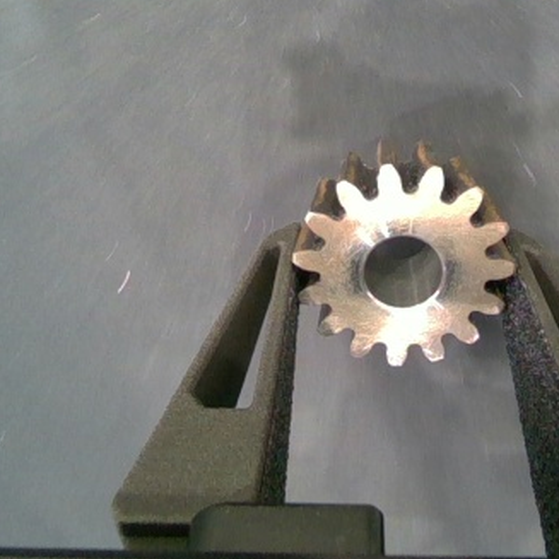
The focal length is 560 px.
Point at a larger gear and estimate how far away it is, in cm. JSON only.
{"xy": [406, 217], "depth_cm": 10.2}
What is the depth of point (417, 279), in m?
0.114
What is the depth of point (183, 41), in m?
0.144
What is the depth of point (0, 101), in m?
0.151
